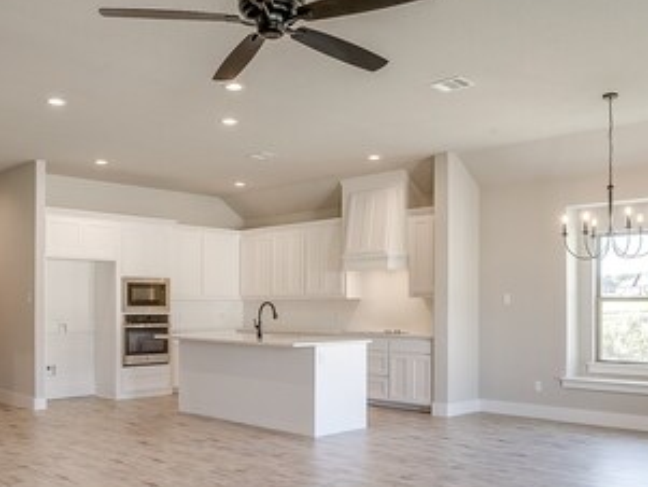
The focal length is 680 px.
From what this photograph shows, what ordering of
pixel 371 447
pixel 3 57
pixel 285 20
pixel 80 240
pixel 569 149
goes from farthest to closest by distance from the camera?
pixel 80 240
pixel 569 149
pixel 371 447
pixel 3 57
pixel 285 20

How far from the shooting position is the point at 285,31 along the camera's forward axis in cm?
330

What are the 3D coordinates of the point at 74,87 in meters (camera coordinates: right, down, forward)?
(-1.93, -1.18, 5.42)

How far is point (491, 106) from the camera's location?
5.90m

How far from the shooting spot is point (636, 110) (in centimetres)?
594

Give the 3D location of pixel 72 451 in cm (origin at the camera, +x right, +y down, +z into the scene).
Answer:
(-214, 177, 557)

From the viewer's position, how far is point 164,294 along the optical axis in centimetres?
947

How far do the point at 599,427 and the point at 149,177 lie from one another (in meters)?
6.32

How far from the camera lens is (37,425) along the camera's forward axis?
268 inches

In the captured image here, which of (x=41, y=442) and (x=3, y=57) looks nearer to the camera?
(x=3, y=57)

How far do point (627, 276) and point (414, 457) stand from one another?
11.2 feet

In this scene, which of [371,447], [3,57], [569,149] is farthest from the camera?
[569,149]

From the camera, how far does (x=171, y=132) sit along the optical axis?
6839mm

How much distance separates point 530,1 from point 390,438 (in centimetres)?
386

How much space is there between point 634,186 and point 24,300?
6875 millimetres

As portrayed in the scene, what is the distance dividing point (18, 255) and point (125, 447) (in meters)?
3.55

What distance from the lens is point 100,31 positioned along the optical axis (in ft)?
14.2

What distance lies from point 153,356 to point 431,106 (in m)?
5.37

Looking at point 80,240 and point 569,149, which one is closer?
point 569,149

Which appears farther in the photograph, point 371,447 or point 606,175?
point 606,175

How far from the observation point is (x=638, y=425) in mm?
6627

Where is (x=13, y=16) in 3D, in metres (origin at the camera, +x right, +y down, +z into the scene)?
(-1.80, -1.30, 4.13)

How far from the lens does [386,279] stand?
9.06 m
